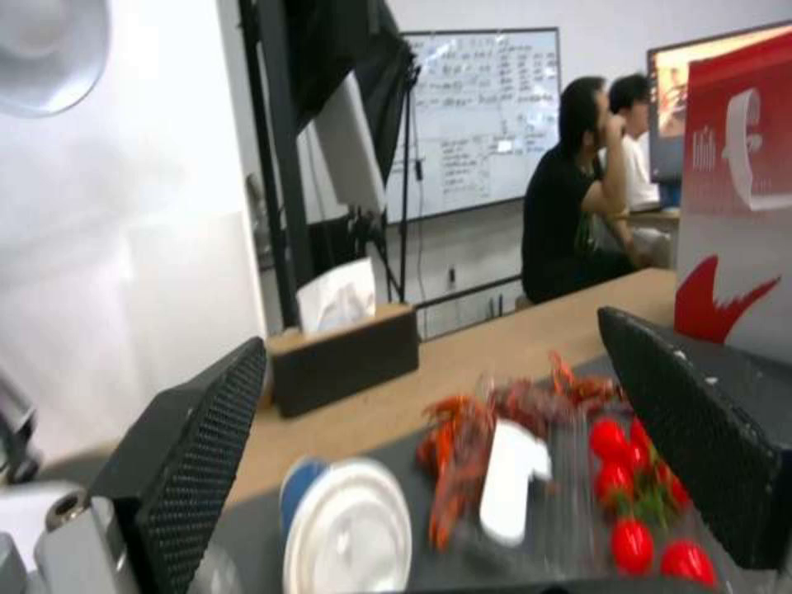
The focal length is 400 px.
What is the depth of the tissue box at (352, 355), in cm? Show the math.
True size ≈ 22.3 cm
Edge pixels: (272, 379), (417, 337)
Apparent size = √((417 − 272)² + (379 − 337)²) = 151 px
Depth = focal length × true size / apparent size = 400 × 22.3 / 151 = 59.1 cm
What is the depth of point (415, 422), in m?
0.509
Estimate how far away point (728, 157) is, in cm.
48.9
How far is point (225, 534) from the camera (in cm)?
38.3
